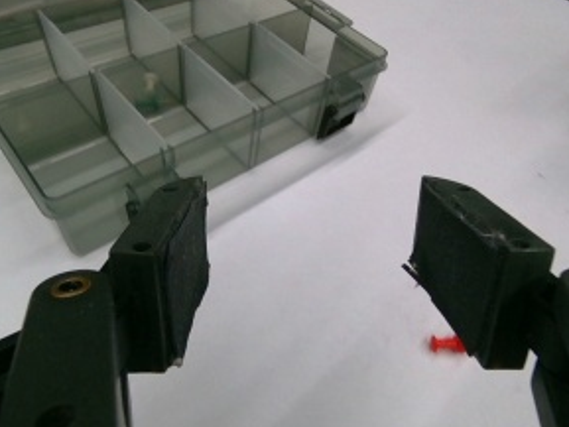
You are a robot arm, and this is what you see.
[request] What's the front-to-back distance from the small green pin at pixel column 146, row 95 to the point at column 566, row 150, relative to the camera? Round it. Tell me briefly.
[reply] Approximately 5 cm.
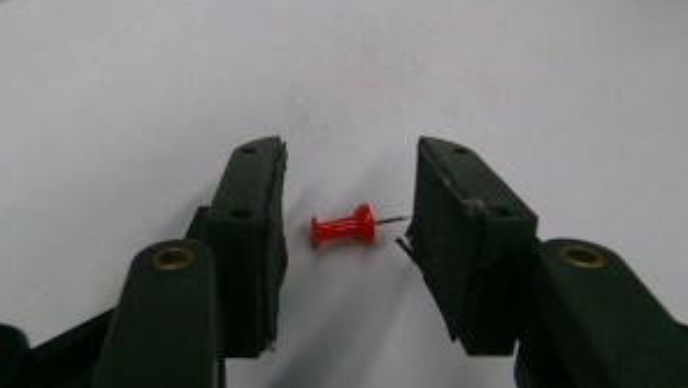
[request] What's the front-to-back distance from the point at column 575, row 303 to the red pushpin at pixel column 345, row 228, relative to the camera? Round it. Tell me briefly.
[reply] Approximately 5 cm.
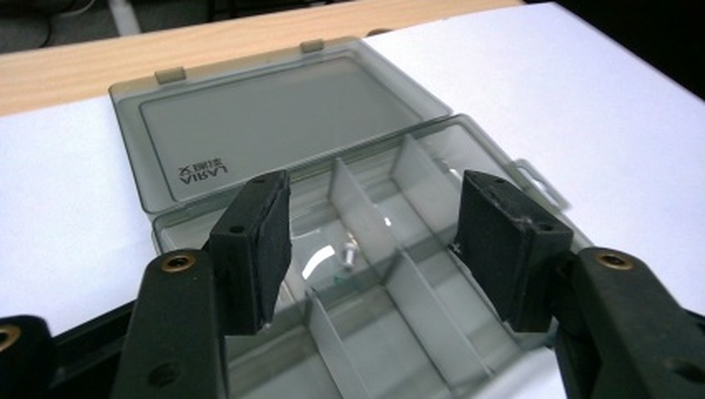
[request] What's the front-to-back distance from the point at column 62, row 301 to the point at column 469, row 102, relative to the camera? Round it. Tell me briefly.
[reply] Approximately 13 cm.
